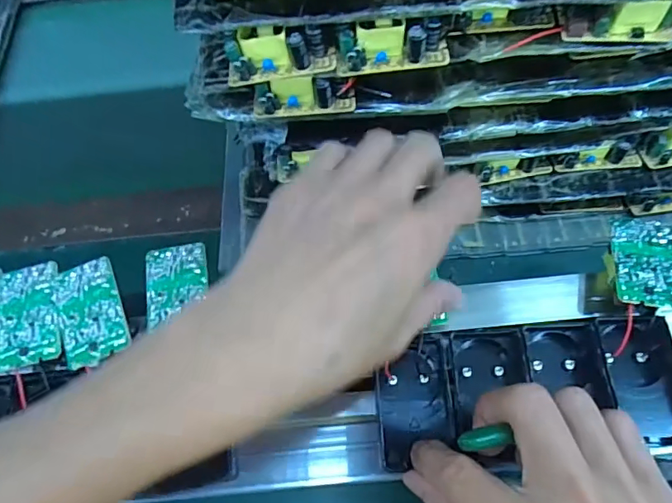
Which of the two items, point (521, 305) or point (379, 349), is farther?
point (521, 305)

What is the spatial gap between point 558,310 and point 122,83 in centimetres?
53.9

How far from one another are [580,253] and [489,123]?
0.447 feet

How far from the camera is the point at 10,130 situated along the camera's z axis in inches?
19.46

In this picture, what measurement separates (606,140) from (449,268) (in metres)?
0.146

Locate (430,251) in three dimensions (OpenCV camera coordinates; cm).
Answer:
(3.9, 0.0, 19.6)

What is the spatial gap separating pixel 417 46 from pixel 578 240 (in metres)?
0.213

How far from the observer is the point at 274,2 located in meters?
0.262

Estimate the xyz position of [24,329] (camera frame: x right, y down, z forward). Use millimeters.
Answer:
(-190, 48, 287)

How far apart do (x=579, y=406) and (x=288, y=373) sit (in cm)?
13.4

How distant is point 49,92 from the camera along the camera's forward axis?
1.751ft

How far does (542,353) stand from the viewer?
292 millimetres

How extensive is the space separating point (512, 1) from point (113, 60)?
496mm

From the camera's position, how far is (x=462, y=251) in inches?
14.96

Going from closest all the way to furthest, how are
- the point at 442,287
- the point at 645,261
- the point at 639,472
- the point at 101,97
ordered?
the point at 639,472 < the point at 442,287 < the point at 645,261 < the point at 101,97

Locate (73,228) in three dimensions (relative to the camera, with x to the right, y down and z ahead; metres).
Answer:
(-0.236, -0.021, 0.423)

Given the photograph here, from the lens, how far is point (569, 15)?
10.69 inches

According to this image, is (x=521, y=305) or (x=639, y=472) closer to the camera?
(x=639, y=472)

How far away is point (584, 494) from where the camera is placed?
184mm

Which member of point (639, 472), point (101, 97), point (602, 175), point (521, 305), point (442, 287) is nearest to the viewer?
point (639, 472)

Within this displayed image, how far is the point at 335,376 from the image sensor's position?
19.0 centimetres

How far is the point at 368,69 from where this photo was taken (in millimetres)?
271
